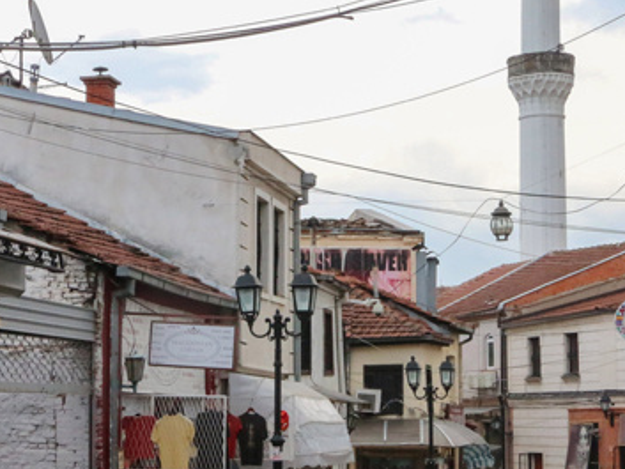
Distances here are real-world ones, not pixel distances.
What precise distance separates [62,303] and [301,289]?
3.21 meters

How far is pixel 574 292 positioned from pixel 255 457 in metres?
27.4

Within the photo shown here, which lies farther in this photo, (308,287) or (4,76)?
(4,76)

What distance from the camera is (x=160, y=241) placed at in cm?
2156

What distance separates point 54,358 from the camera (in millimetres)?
16532

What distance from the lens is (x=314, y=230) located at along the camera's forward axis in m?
47.8

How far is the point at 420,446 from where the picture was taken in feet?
126

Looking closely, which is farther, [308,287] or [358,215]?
[358,215]

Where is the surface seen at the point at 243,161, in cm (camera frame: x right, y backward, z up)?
(-115, -2167, 120)

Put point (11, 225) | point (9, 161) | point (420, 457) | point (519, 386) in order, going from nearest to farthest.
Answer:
1. point (11, 225)
2. point (9, 161)
3. point (420, 457)
4. point (519, 386)

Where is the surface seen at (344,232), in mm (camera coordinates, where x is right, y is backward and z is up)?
(1181, -49121, 58)

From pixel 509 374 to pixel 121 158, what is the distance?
28.7 meters

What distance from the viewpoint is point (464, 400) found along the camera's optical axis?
2008 inches

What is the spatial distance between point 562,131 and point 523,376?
23.2 metres

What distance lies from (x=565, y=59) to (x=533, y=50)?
169cm

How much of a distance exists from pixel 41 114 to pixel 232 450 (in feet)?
21.3

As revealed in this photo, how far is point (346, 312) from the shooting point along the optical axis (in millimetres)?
39561

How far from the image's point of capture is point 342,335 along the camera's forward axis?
32.0 meters

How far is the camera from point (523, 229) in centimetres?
6727

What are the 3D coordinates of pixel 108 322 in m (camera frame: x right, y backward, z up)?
(-2.66, -16.93, -1.15)

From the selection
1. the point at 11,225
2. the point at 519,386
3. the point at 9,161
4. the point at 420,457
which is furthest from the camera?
the point at 519,386

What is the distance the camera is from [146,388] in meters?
19.0
